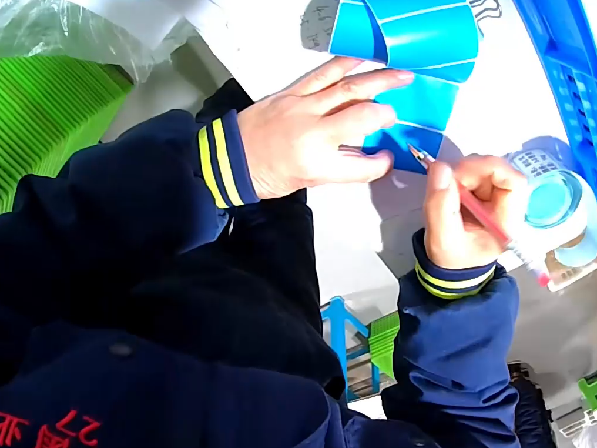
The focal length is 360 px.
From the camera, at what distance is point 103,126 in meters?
0.926

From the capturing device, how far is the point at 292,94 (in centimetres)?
24.2

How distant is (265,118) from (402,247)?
17.7 centimetres

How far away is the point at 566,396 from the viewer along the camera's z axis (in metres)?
1.892

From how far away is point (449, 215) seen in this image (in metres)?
0.219

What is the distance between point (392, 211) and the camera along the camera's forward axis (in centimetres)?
30.9

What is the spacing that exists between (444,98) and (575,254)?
232 millimetres

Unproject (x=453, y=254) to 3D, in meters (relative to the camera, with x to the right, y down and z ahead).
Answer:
(0.108, 0.020, 0.235)

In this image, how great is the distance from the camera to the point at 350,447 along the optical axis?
0.192m

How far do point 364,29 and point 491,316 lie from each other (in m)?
0.230

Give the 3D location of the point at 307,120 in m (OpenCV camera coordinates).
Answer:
(0.004, -0.066, 0.227)

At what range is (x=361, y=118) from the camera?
0.717ft

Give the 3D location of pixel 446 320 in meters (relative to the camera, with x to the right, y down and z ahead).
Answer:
(0.112, 0.073, 0.253)

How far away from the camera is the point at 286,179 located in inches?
9.39

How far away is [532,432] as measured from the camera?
1.227m
